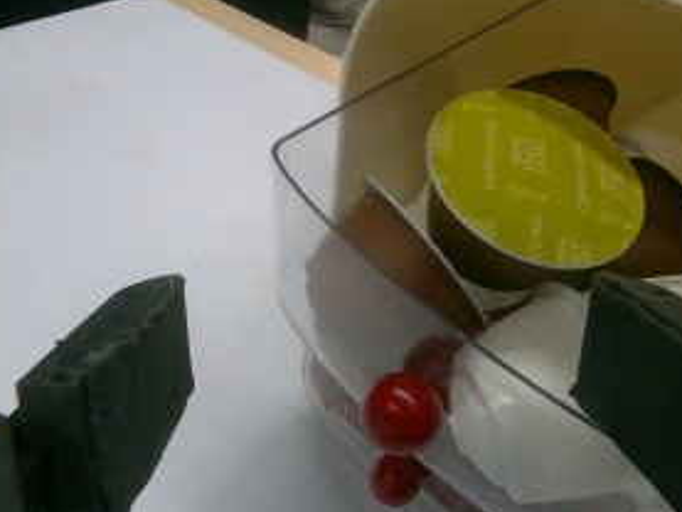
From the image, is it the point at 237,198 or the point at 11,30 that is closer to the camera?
the point at 237,198

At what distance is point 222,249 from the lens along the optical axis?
31.9 centimetres

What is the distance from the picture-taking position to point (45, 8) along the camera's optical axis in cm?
64.7

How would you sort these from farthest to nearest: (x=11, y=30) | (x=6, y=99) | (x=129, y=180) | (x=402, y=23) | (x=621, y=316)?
1. (x=11, y=30)
2. (x=6, y=99)
3. (x=129, y=180)
4. (x=402, y=23)
5. (x=621, y=316)

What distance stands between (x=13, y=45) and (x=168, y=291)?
475 mm

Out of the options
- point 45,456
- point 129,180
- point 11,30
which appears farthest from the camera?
point 11,30

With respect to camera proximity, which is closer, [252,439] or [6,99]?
[252,439]

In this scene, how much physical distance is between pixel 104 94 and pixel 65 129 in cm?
5.1

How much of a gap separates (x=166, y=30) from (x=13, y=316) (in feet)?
1.092

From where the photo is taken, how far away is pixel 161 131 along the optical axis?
1.287 ft

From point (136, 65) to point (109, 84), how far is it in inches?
1.44

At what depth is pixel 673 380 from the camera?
0.073m

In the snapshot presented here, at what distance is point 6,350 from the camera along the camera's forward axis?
255 mm

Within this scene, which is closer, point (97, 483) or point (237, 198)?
point (97, 483)

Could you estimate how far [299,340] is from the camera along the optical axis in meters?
0.281

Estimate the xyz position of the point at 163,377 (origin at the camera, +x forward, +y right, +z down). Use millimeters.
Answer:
(81, -27, 19)

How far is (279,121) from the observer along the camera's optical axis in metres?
0.420

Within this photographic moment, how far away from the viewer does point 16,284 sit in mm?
283

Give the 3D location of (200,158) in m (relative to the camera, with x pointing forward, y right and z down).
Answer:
(0.377, -0.099, -0.068)

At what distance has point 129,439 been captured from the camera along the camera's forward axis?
71mm

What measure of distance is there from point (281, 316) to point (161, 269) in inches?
2.97

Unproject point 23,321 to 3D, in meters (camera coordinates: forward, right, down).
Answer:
(0.268, -0.162, 0.033)

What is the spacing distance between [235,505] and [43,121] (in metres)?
0.310
